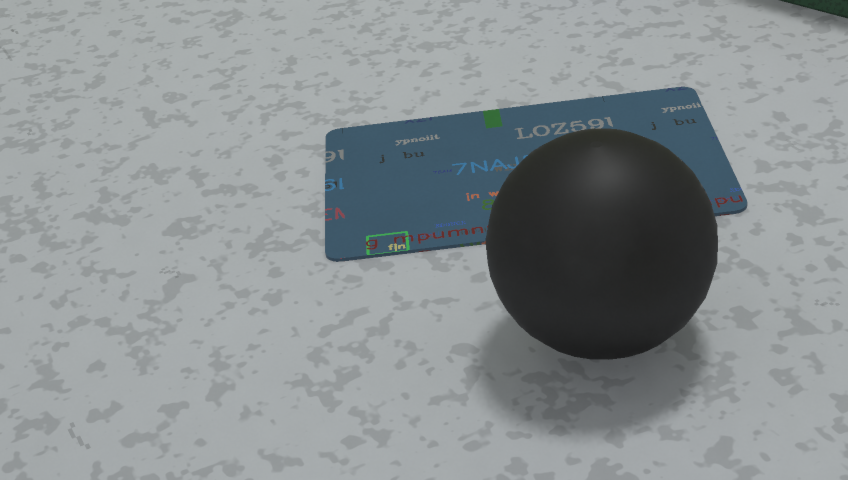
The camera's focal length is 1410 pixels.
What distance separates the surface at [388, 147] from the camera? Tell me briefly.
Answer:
31.9 cm or so.
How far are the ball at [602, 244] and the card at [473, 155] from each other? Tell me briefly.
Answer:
Around 9.1 cm.
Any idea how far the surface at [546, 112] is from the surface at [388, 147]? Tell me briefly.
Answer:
Somewhere around 3.8 cm.
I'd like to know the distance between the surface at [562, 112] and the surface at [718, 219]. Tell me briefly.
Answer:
It comes to 5.5 cm.
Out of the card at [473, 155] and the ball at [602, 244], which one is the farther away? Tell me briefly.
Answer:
My answer is the card.
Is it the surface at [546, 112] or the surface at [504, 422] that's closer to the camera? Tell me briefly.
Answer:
The surface at [504, 422] is closer to the camera.
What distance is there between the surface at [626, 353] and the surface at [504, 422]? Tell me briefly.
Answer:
They're about 2.4 cm apart.
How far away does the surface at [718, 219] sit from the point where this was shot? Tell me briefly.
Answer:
Maybe 28.2 cm.
